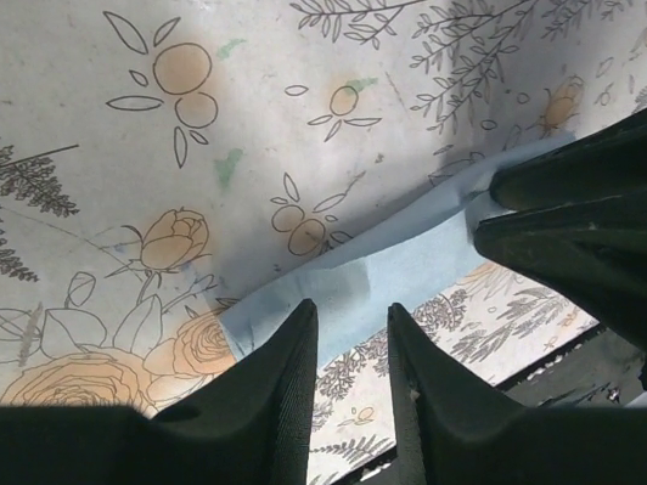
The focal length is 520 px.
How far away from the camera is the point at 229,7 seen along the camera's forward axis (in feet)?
0.38

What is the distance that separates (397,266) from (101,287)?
0.09m

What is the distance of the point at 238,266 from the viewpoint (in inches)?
6.01

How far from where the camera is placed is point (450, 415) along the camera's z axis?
0.230 ft

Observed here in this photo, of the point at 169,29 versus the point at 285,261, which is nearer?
the point at 169,29

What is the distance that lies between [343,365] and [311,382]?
0.07 meters

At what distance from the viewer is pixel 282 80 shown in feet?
0.42

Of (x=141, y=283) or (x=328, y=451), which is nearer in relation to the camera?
(x=141, y=283)

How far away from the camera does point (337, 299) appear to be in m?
0.16

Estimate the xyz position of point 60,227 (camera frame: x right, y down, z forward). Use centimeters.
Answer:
(-6.0, -0.3, 12.4)

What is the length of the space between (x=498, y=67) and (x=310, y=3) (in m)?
0.07

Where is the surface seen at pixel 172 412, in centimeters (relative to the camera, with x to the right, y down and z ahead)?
(-2.1, 2.4, 7.5)

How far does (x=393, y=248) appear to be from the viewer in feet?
0.54

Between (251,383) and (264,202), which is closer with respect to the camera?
(251,383)

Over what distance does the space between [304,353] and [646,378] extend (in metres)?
0.33

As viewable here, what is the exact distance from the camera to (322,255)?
16.3cm

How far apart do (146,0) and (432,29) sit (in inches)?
2.92

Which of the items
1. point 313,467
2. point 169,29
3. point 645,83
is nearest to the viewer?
point 169,29

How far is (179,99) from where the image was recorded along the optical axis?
0.396ft

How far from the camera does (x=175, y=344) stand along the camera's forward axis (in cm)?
15.7

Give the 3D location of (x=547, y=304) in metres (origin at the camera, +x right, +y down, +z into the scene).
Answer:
(0.112, 0.031, 0.251)

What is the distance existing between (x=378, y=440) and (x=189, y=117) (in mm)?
178

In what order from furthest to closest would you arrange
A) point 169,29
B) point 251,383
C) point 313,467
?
point 313,467 > point 169,29 > point 251,383
